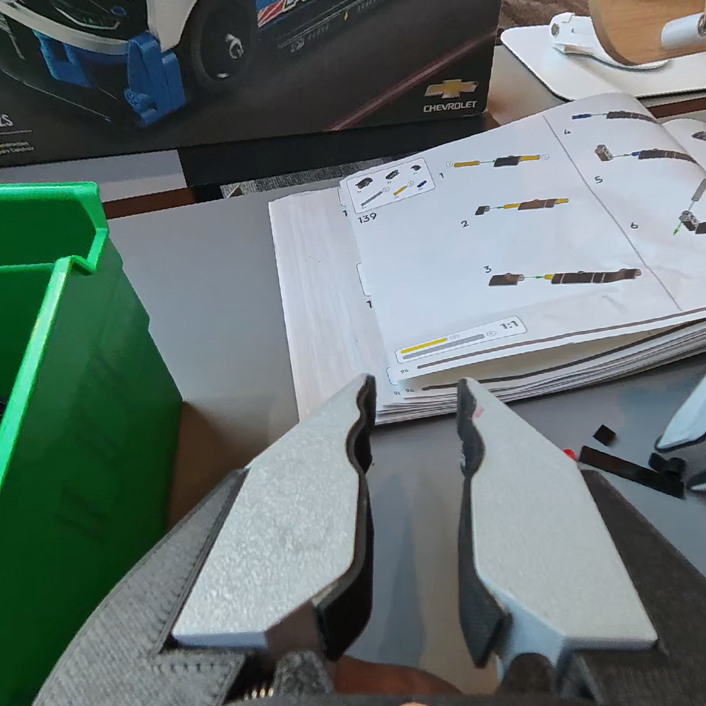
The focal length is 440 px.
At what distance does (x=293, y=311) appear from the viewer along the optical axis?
0.876ft

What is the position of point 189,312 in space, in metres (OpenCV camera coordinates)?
(-0.089, -0.019, 0.276)

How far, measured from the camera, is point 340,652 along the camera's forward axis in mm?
69

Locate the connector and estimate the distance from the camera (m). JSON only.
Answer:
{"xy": [666, 464], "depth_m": 0.185}

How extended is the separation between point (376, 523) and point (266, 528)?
0.117 meters

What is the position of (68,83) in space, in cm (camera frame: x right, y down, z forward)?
(-17.6, -16.7, 34.9)

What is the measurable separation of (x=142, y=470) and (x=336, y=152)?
0.954ft

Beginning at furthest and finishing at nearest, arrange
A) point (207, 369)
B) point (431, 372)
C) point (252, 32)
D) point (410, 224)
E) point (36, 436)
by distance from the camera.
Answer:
point (252, 32), point (410, 224), point (207, 369), point (431, 372), point (36, 436)

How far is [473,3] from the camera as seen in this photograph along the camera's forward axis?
352mm

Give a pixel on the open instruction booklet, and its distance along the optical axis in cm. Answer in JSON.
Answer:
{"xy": [520, 260], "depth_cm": 24.8}

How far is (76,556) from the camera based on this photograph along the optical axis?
0.405 ft

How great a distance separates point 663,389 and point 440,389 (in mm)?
124

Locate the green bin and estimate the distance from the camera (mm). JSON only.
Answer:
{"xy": [78, 438], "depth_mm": 133}

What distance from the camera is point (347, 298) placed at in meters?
0.268

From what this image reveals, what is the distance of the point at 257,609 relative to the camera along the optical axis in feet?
0.211

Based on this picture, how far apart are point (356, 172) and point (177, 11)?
0.135m

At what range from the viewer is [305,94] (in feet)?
1.233

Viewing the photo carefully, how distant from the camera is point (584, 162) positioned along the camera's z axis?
0.917 feet

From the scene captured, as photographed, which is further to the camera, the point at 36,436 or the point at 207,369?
the point at 207,369

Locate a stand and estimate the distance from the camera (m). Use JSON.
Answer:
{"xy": [692, 36], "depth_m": 0.319}
